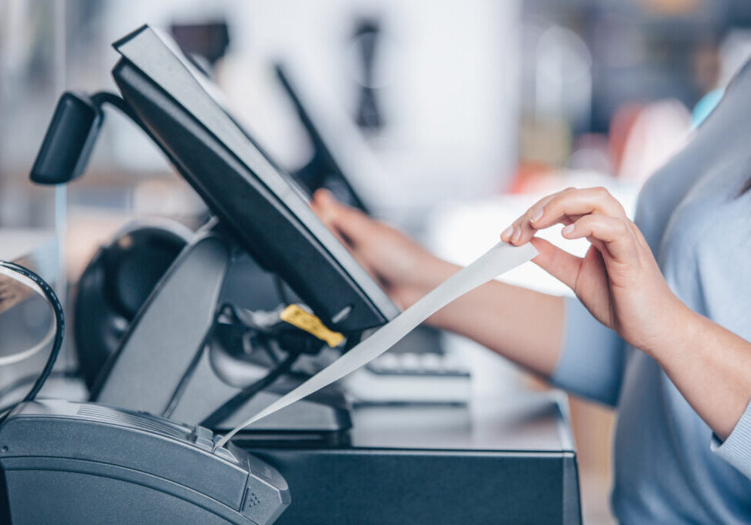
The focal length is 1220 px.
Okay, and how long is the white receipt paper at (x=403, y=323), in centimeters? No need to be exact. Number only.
27
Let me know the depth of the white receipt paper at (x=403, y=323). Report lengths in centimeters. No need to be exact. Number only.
89
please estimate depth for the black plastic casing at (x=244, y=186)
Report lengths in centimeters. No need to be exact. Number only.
92
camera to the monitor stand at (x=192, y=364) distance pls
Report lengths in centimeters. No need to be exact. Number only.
101
